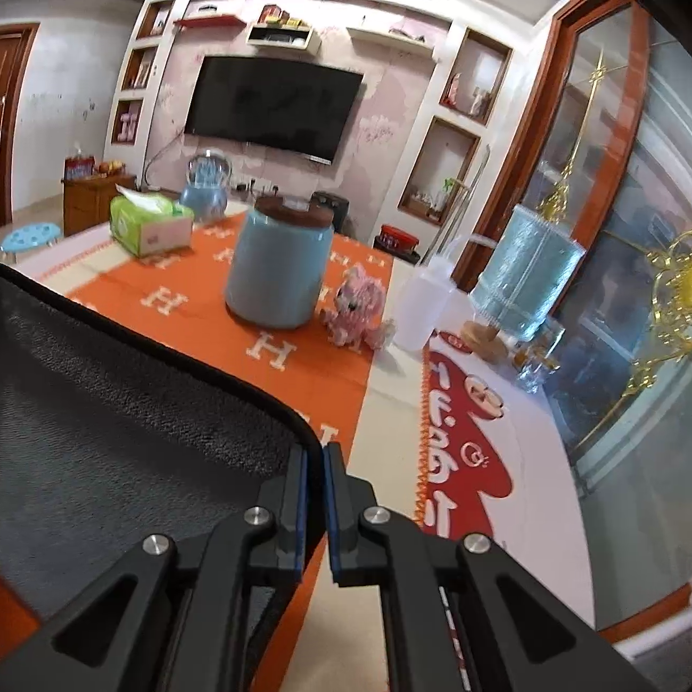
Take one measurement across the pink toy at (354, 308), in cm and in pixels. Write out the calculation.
Physical size ≈ 8.8 cm
Edge pixels: (344, 273), (363, 340)
Apparent size = √((363 - 344)² + (340 - 273)²) = 70 px
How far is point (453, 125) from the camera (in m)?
1.368
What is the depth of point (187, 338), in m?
0.328
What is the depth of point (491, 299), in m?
0.455
